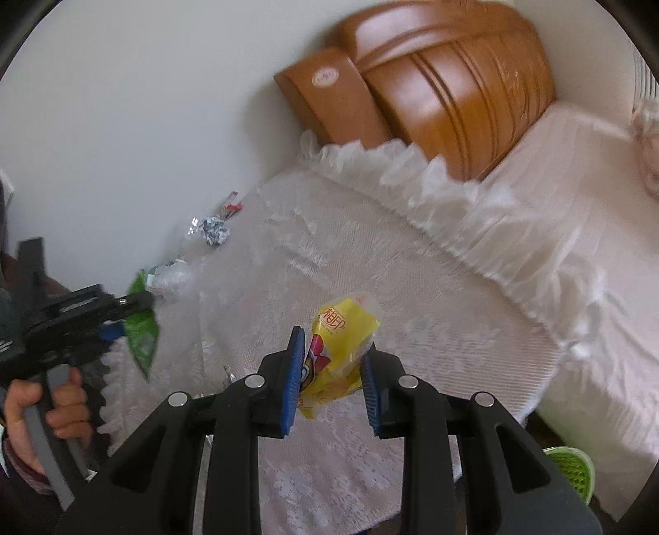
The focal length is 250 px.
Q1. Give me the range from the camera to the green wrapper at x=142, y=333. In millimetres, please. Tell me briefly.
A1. The depth of the green wrapper at x=142, y=333 is 178 millimetres.

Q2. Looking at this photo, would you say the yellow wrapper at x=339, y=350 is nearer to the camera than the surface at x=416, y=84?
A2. Yes.

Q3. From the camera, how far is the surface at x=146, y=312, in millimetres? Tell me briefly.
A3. In this image, the depth of the surface at x=146, y=312 is roughly 189 millimetres.

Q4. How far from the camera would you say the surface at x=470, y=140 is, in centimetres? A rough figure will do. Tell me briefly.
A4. The range from the camera to the surface at x=470, y=140 is 53 centimetres.

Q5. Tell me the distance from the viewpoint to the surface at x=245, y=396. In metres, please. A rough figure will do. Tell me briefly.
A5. From the viewpoint of this photo, the surface at x=245, y=396 is 0.07 metres away.

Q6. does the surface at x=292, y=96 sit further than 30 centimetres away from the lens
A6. Yes.

